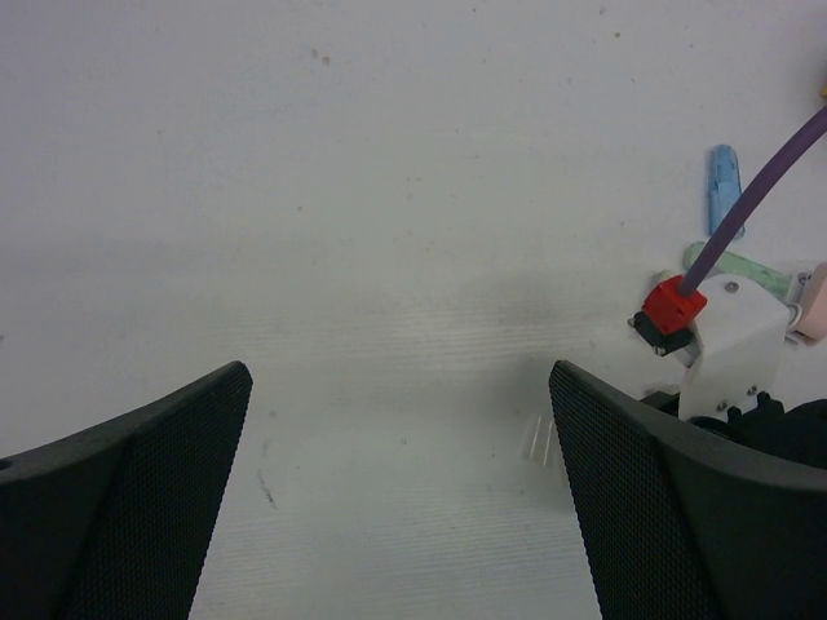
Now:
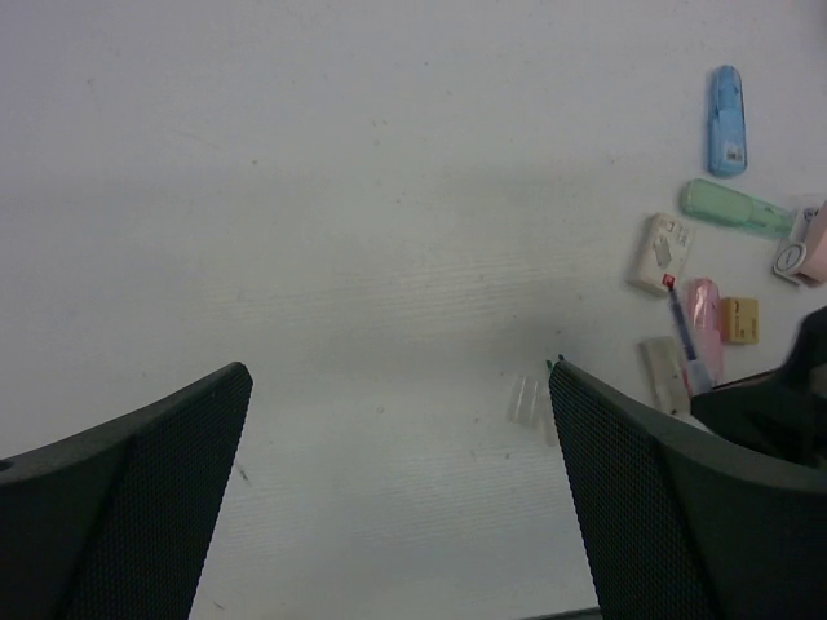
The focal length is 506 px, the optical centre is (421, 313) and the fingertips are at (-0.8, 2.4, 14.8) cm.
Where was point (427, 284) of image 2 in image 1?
[450, 326]
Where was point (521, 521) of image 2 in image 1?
[534, 558]
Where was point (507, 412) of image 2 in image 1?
[523, 450]
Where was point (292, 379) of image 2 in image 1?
[321, 408]
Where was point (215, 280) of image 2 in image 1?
[256, 312]
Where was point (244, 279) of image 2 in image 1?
[283, 313]
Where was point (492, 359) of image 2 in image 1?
[508, 398]
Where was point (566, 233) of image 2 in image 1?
[580, 285]
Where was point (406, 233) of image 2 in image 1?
[432, 278]
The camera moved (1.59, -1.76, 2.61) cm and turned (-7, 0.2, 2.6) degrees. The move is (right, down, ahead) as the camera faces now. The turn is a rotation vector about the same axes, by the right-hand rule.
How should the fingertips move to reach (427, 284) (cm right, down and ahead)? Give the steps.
Match in image 1: (450, 326)
Lens distortion: small
Corrected for the turn = (450, 326) rotated by (7, -0.2, -2.6) degrees = (448, 263)
Disparity in x = 448 - 427 = 21 px
Pixels from centre = 448 - 421 = 27 px
Depth = (focal length · move right - pixels from centre · move ahead) / disparity = (506 · 1.59 - 27 · 2.61) / 21 = (804.54 - 70.47) / 21 = 734.07 / 21 = 35.0 cm
Right of the camera = (x - centre x) · depth / focal length = (427 - 421) · 35.0 / 506 = 0.4 cm
Down from the camera = (y - centre y) · depth / focal length = (284 - 313) · 35.0 / 506 = -2.0 cm
From the fingertips = (right, down, depth) - fingertips = (0.4, -2.0, 35.0) - (-0.8, 2.4, 14.8) = (1.2, -4.4, 20.2) cm
Between the fingers? no
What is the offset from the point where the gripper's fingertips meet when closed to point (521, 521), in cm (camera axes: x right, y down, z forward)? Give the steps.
Match in image 1: (534, 558)
Lens distortion: small
Corrected for the turn = (534, 558) rotated by (7, -0.2, -2.6) degrees = (536, 481)
Disparity in y = 481 - 521 = -40 px
Pixels from centre = 481 - 313 = 168 px
Depth = (focal length · move down - pixels from centre · move ahead) / disparity = (506 · (-1.76) - 168 · 2.61) / (-40) = (-890.56 - 438.48) / (-40) = -1329.04 / (-40) = 33.2 cm
Right of the camera = (x - centre x) · depth / focal length = (521 - 421) · 33.2 / 506 = 6.6 cm
Down from the camera = (y - centre y) · depth / focal length = (521 - 313) · 33.2 / 506 = 13.6 cm
From the fingertips = (right, down, depth) - fingertips = (6.6, 13.6, 33.2) - (-0.8, 2.4, 14.8) = (7.4, 11.2, 18.4) cm
Between the fingers? no
